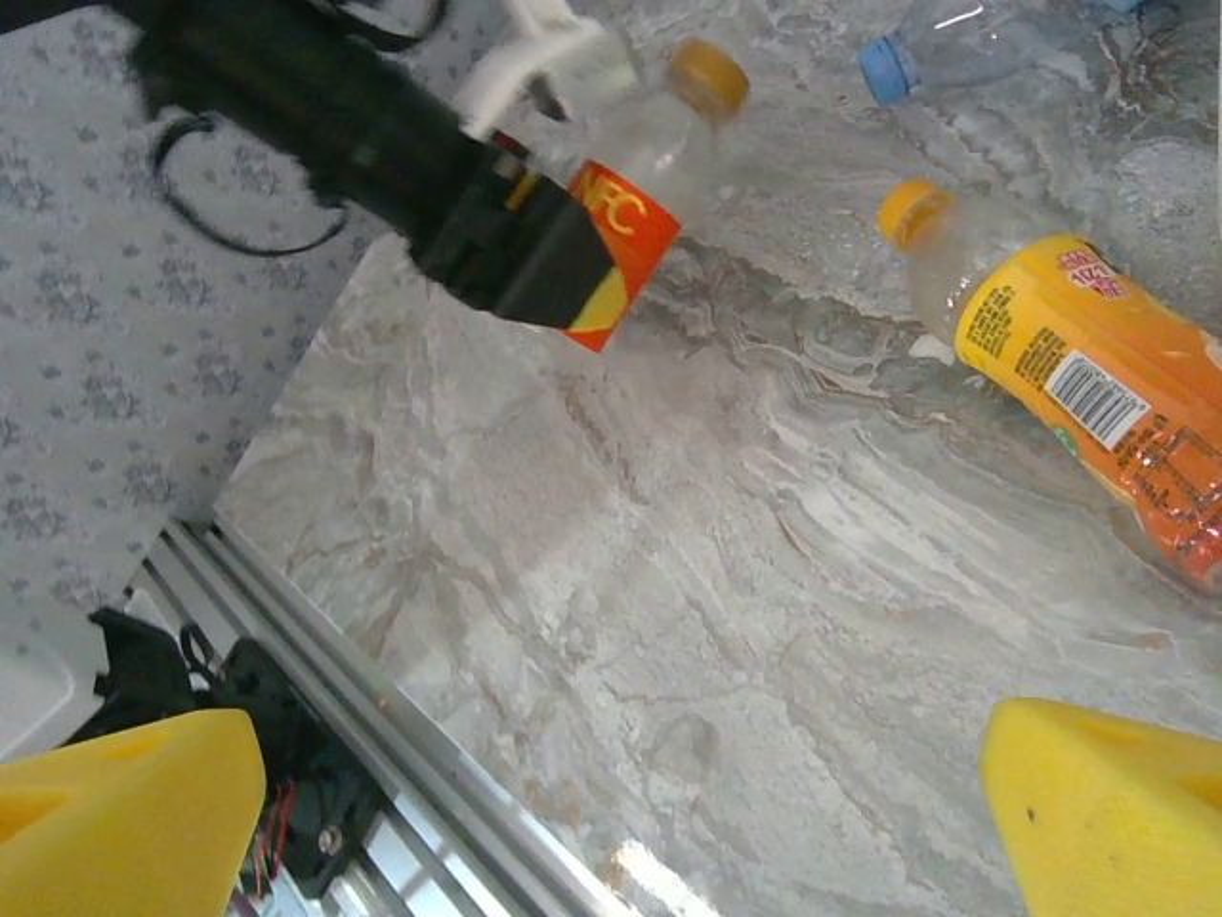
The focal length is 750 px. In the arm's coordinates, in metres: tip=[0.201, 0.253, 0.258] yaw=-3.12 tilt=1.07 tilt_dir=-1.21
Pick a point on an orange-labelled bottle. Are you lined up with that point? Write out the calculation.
Orange-labelled bottle: pixel (1070, 373)
Going straight down, the gripper lands at: (975, 834)
Error right in the picture ≈ 0.077 m
Error up in the picture ≈ 0.138 m
Picture right, in the arm's axes = (cos(yaw), sin(yaw)) = (cos(-3.12), sin(-3.12)) = (-1.000, -0.022)
Picture up, in the arm's axes = (-sin(yaw), cos(yaw)) = (0.022, -1.000)
Move = error right * picture right + error up * picture up = 0.077 * (-1.000, -0.022) + 0.138 * (0.022, -1.000) = (-0.074, -0.140) m
New position = tip + move = (0.201, 0.253) + (-0.074, -0.140) = (0.127, 0.113) m
Distance to move = sqrt((-0.074)^2 + (-0.140)^2) = 0.158 m
Lined up (within 0.02 m)? 0.158 >= 0.02, so no
